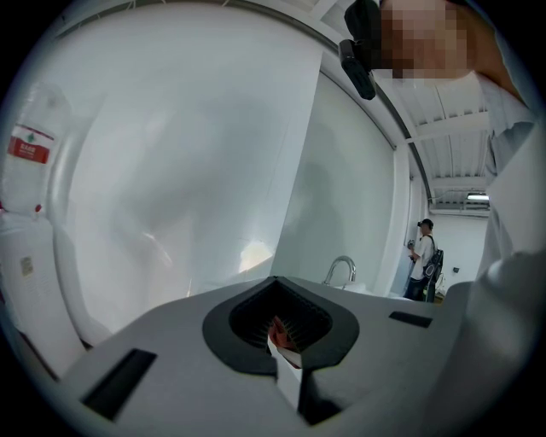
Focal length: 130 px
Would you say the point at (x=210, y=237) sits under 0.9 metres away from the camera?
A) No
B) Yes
B
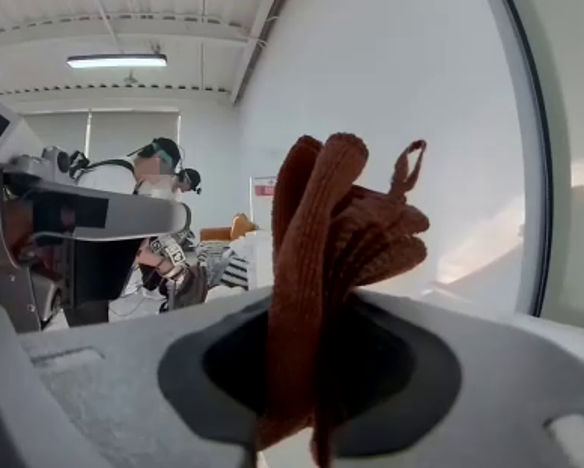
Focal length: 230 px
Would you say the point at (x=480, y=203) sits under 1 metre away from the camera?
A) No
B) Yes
B
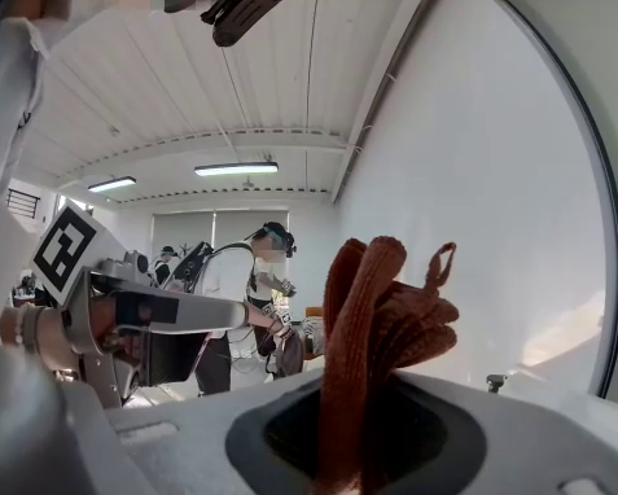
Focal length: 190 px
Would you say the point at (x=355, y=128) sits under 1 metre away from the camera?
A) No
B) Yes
A
